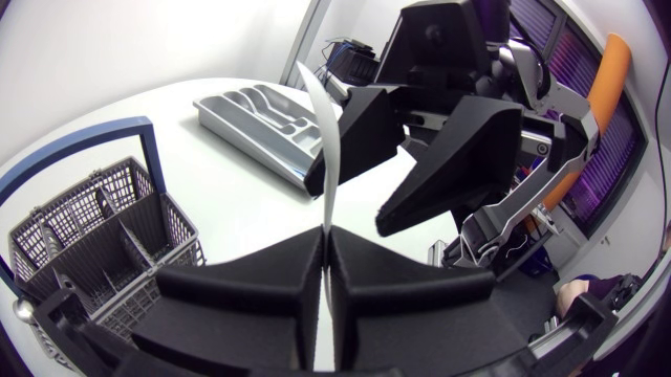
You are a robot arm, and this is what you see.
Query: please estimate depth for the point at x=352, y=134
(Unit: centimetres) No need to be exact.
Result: I'd say 13 centimetres.
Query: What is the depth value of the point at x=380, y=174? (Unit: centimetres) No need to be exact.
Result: Estimated at 65 centimetres.
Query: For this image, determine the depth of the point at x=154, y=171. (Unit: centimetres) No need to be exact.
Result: Somewhere near 18 centimetres.
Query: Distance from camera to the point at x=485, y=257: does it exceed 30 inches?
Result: No.
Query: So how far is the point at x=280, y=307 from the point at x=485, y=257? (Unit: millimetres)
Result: About 415 millimetres apart.
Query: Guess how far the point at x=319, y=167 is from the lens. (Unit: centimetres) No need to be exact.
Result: Roughly 13 centimetres from the viewpoint.
